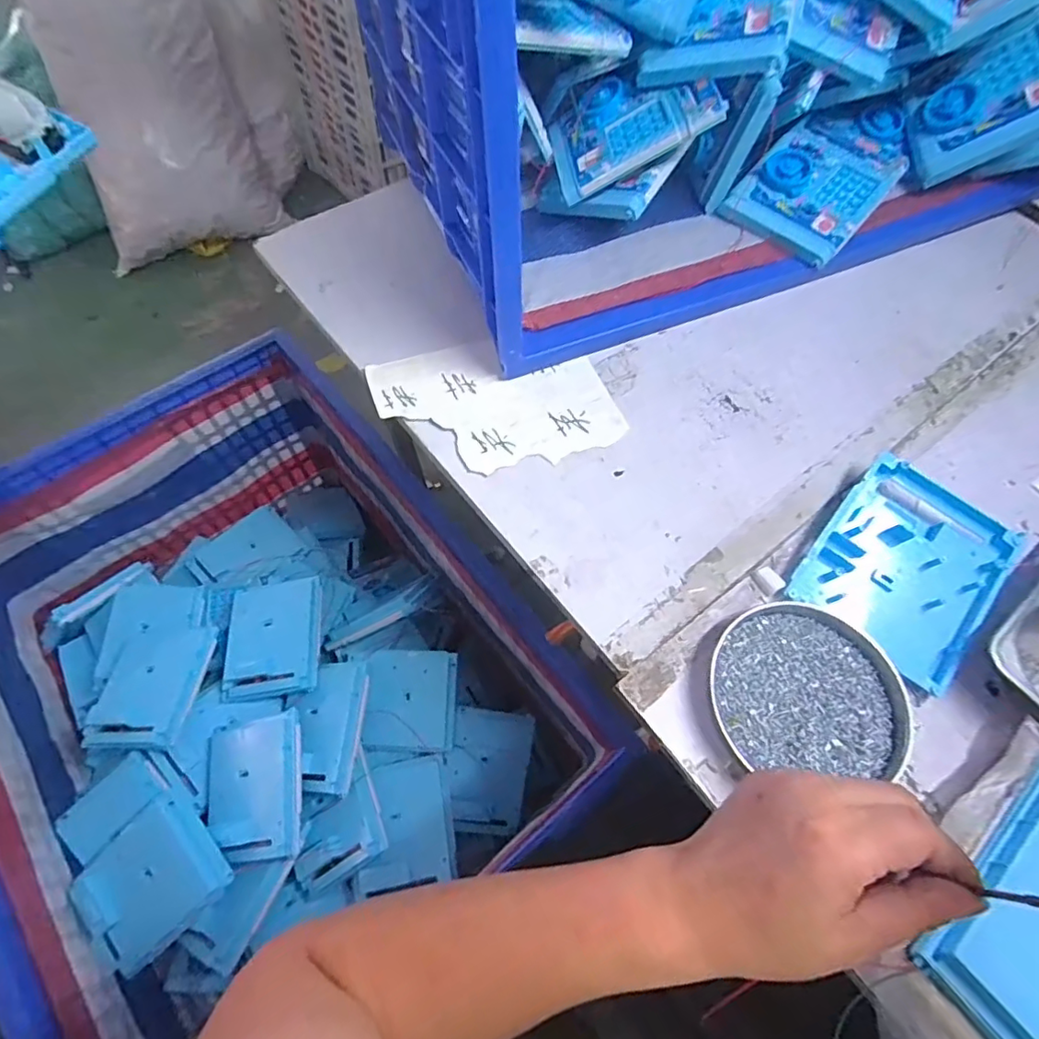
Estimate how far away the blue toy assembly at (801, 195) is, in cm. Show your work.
Opposite edges: (895, 103), (772, 240)
Actual size ≈ 19.7 cm
Size in the image = √((895 - 772)² + (240 - 103)²) = 184 px
Focal length ≈ 570 px
Depth = focal length × actual size / size in the image = 570 × 19.7 / 184 = 61.0 cm
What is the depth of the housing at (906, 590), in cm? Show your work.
Opposite edges: (825, 523), (985, 621)
Actual size ≈ 14.8 cm
Size in the image = √((985 - 825)² + (621 - 523)²) = 188 px
Depth = focal length × actual size / size in the image = 570 × 14.8 / 188 = 44.9 cm
